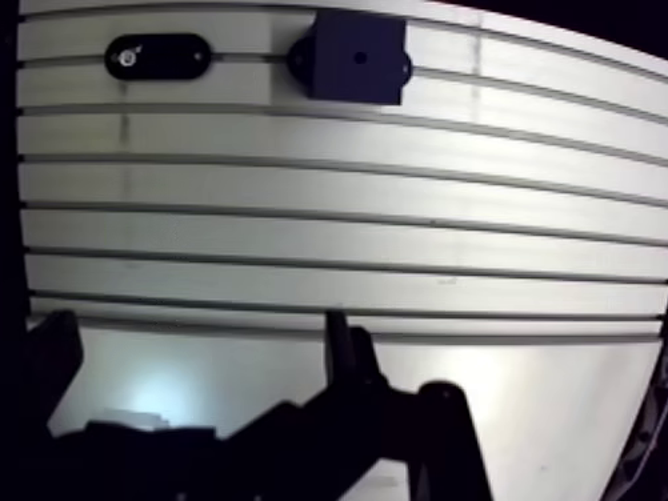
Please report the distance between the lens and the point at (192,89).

45.8 centimetres

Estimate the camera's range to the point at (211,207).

49.5 centimetres

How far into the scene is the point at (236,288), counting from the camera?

51.7 centimetres

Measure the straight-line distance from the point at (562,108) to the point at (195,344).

46.6 centimetres

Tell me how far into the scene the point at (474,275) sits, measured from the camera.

54.0 centimetres

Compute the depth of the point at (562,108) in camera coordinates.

49.6 centimetres

